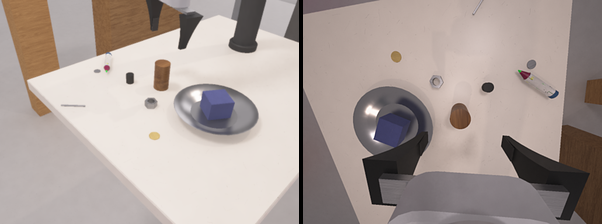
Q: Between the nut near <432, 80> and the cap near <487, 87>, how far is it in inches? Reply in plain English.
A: 4.6 inches or so.
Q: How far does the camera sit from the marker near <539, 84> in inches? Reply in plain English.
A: The marker near <539, 84> sits about 9.5 inches away.
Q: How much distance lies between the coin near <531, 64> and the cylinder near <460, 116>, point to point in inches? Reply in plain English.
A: The distance is about 7.5 inches.
